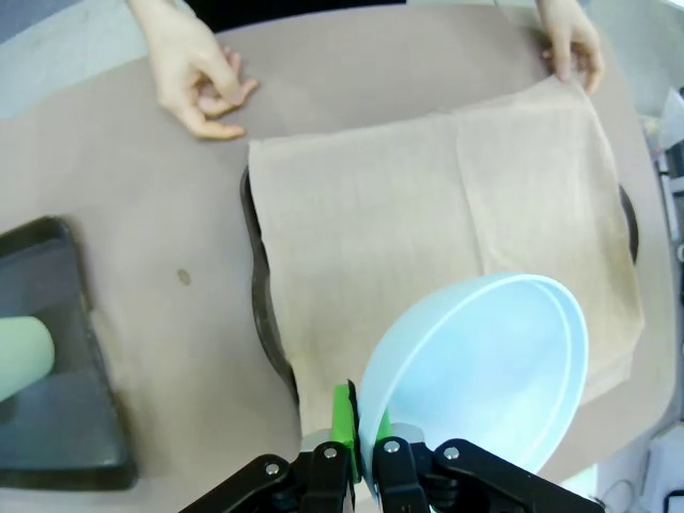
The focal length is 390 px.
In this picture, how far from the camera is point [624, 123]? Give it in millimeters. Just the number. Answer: 400
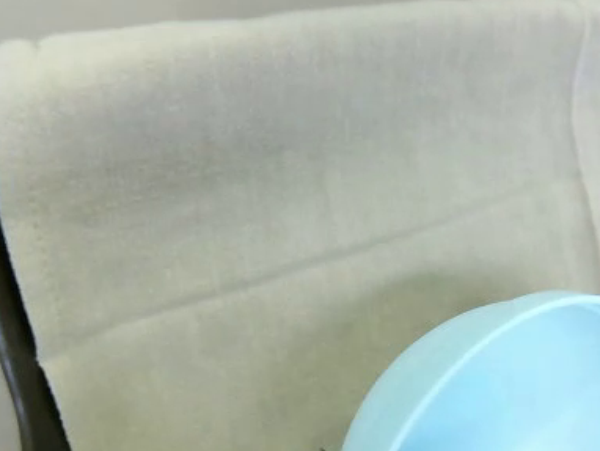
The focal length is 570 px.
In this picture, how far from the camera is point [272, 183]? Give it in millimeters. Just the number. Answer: 169
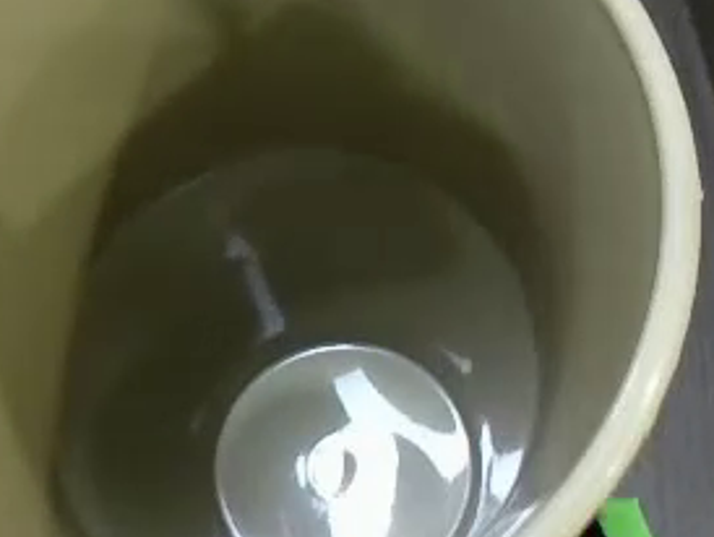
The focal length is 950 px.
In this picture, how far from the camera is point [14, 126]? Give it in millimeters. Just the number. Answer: 112
